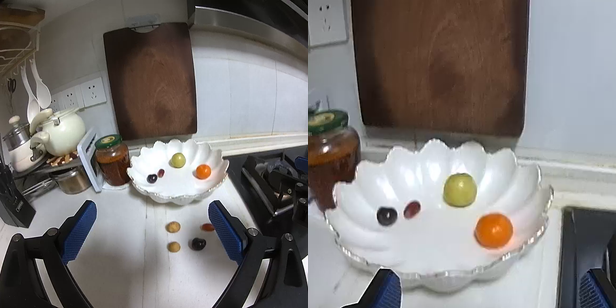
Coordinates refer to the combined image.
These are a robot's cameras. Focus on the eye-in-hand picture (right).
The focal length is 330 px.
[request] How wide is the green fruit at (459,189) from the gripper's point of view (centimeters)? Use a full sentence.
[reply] The width across the green fruit at (459,189) works out to 4.7 centimeters.
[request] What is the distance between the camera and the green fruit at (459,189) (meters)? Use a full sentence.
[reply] The estimated depth of the green fruit at (459,189) from the camera is 0.454 meters.
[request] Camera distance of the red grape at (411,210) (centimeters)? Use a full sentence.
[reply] The red grape at (411,210) has a depth from the camera of 44.8 centimeters.
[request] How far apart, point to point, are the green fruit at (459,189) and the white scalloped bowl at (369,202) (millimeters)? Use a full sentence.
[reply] A straight line from the green fruit at (459,189) to the white scalloped bowl at (369,202) would be 132 millimeters long.
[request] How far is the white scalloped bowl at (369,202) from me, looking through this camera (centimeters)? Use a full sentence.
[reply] In camera coordinates, the white scalloped bowl at (369,202) has a depth of 44.6 centimeters.
